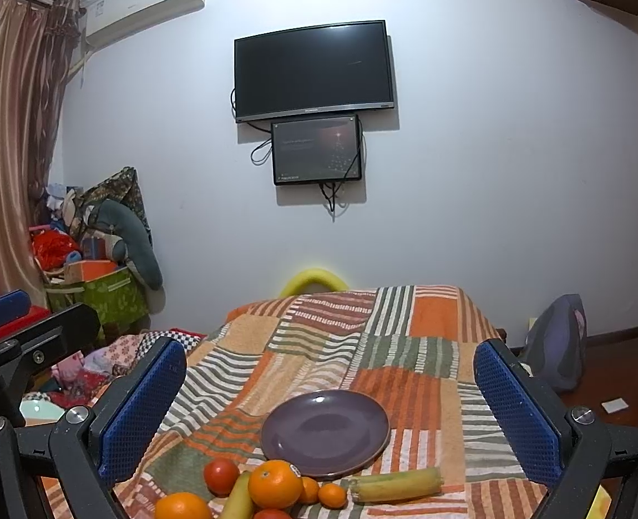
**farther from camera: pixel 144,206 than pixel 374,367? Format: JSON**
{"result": true}

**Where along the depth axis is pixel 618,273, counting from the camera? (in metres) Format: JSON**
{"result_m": 1.35}

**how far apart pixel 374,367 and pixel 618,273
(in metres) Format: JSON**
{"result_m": 1.70}

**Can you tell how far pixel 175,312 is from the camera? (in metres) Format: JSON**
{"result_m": 1.79}

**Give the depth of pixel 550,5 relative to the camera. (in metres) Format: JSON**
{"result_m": 1.11}

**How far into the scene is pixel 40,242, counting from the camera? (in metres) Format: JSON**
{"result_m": 1.40}

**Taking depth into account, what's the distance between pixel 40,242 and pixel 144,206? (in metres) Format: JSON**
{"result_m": 0.66}

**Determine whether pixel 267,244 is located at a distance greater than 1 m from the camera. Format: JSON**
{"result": true}

